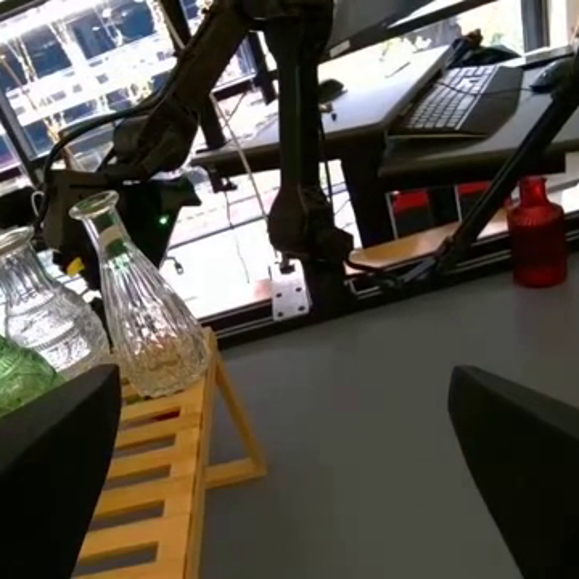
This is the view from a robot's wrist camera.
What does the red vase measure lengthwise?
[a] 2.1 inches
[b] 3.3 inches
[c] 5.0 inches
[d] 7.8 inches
c
